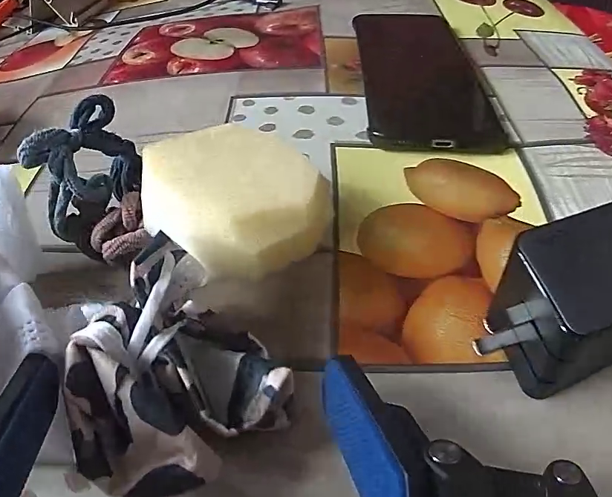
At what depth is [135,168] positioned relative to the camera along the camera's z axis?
16.3 cm

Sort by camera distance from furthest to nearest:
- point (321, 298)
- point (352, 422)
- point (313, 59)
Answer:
point (313, 59)
point (321, 298)
point (352, 422)

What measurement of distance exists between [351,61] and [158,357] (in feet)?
0.781

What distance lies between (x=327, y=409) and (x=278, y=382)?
0.050 feet

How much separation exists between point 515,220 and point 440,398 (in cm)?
9.0

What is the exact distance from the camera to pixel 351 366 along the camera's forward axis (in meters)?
0.112

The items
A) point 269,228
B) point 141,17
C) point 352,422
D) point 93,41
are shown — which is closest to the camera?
point 352,422

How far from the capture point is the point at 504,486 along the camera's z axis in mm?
75

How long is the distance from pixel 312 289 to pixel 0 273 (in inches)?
4.12

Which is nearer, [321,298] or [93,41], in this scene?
[321,298]

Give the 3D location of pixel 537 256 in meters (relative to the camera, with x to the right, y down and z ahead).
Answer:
(0.069, 0.002, 0.123)

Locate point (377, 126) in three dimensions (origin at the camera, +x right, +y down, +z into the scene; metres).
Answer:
(0.038, -0.061, 0.225)

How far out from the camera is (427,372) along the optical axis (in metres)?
0.141

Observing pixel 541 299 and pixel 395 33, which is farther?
pixel 395 33

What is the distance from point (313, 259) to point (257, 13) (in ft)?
0.910

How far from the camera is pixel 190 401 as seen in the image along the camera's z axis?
10.9 cm

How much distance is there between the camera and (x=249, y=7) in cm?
37.2

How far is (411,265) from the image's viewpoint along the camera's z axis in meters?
0.170

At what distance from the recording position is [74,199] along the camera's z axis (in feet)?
0.492

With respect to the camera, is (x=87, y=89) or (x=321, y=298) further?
(x=87, y=89)

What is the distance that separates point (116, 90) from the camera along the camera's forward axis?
0.279 meters

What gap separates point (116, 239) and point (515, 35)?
321mm

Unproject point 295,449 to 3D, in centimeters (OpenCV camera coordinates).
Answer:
(-0.1, 5.8, 12.5)
